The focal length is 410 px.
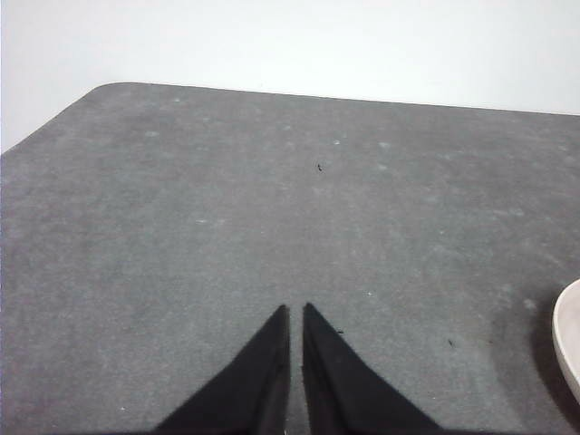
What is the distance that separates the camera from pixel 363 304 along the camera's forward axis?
0.987 feet

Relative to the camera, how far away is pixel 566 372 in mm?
233

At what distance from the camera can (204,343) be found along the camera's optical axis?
26.2 cm

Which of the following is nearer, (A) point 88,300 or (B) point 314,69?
(A) point 88,300

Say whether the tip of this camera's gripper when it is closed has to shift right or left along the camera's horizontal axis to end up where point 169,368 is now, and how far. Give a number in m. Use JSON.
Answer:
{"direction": "left", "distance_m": 0.076}

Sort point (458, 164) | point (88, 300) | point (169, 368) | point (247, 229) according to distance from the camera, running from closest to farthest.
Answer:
point (169, 368)
point (88, 300)
point (247, 229)
point (458, 164)

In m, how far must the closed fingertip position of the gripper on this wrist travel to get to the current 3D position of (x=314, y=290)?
0.189

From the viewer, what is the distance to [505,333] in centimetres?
28.8

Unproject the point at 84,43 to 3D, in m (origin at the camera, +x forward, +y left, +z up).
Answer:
(0.653, 0.335, 0.277)

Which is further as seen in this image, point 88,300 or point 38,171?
point 38,171

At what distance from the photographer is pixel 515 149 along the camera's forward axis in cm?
57.5

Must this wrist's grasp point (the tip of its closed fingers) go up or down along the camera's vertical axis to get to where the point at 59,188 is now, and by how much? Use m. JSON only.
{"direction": "up", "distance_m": 0.059}

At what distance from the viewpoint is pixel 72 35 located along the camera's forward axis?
2.121 ft

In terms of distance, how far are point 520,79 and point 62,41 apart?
2.451 ft

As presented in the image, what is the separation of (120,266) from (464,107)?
0.632m

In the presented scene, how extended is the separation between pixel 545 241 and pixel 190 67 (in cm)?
56.6

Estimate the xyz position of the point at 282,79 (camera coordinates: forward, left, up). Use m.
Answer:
(0.689, 0.024, 0.232)

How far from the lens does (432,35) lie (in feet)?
2.147

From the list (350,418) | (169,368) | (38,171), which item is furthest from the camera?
(38,171)

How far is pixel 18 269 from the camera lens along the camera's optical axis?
0.305 m

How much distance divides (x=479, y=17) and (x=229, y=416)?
2.389 ft

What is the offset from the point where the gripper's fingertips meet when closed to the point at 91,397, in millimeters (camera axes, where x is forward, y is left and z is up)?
(103, 113, -68)

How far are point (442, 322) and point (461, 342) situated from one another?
19mm

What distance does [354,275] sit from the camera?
0.328 metres

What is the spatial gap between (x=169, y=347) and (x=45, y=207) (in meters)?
0.209

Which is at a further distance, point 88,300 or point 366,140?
point 366,140

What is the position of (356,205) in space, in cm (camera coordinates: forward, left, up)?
(41.9, -6.1, 1.3)
